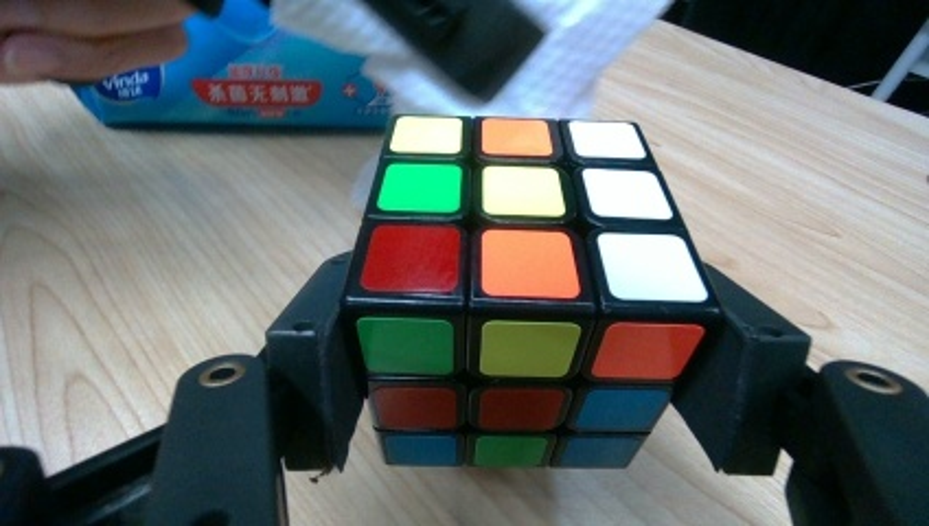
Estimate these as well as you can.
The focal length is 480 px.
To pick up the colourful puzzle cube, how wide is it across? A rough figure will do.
Approximately 6cm.
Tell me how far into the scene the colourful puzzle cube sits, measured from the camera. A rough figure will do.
Approximately 7cm.
